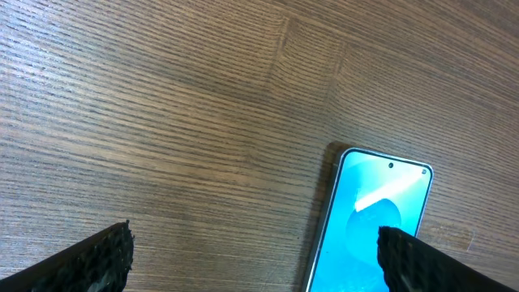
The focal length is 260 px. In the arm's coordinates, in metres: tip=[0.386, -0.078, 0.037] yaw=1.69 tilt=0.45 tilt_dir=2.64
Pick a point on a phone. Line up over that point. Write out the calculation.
Phone: pixel (379, 189)
Going straight down, the gripper lands at: (232, 200)
Offset right in the image ≈ 0.088 m
Offset up in the image ≈ 0.004 m
Image right, in the arm's axes = (cos(yaw), sin(yaw)) = (cos(1.69), sin(1.69)) = (-0.119, 0.993)
Image up, in the arm's axes = (-sin(yaw), cos(yaw)) = (-0.993, -0.119)
Move = offset right × image right + offset up × image up = 0.088 × (-0.119, 0.993) + 0.004 × (-0.993, -0.119) = (-0.014, 0.087) m
Goal = tip + move = (0.386, -0.078) + (-0.014, 0.087) = (0.372, 0.009) m
Distance to move = √((-0.014)² + 0.087²) = 0.088 m
Lined up before the move (within 0.02 m)? 0.088 ≥ 0.02, so no
